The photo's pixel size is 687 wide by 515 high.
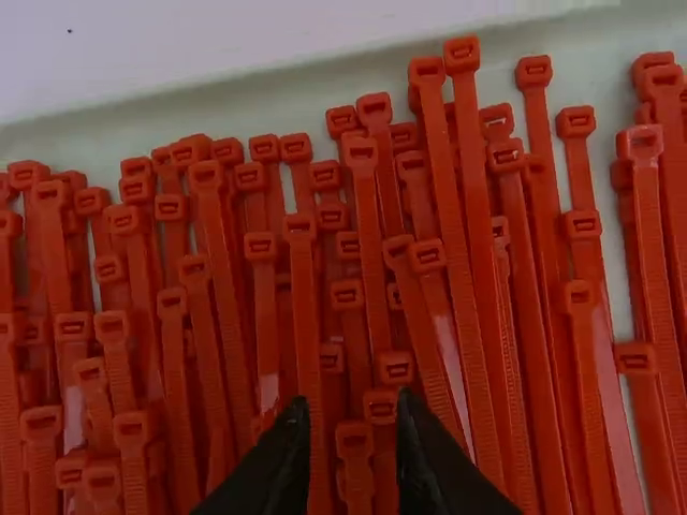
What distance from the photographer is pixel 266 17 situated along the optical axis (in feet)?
0.459

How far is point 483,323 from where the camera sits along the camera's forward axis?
0.350 ft

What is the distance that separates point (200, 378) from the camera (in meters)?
0.115

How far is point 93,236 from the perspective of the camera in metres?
0.130

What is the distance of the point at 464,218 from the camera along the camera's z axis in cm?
11.1

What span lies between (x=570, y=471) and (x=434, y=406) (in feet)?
0.123

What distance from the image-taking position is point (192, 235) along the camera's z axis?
12.6cm

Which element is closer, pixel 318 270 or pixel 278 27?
pixel 318 270

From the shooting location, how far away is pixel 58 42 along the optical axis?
0.148m

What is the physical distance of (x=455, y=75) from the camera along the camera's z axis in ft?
0.371

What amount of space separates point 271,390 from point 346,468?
0.028m

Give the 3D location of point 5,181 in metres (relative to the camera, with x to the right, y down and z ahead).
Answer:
(-0.111, -0.026, 0.133)

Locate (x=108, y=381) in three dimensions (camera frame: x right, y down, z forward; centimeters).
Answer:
(-6.6, 3.3, 11.3)

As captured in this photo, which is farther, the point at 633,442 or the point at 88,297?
the point at 88,297

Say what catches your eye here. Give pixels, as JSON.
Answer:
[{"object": "red cable ties", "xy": [462, 268]}]

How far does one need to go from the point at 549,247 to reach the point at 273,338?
7.8 cm

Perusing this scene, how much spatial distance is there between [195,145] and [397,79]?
6.4cm

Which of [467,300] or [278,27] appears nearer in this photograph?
[467,300]
